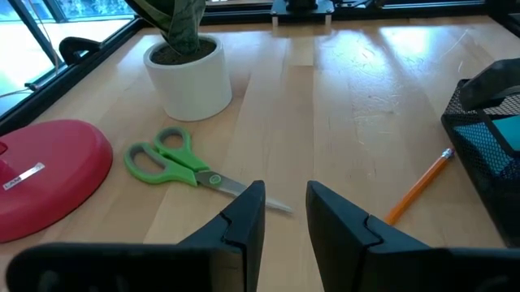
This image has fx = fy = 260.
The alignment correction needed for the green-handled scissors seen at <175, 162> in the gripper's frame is 103 mm to the left and 55 mm down.
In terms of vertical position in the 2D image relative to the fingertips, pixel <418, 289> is further down.
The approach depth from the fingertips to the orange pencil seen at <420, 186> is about 112 mm.
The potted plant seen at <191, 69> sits 222 mm from the gripper's fingertips.
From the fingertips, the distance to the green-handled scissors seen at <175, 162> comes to 200 mm.
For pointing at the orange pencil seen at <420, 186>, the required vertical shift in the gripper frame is down.
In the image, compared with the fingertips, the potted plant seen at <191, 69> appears higher.
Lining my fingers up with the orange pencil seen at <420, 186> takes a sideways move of 131 mm to the right.
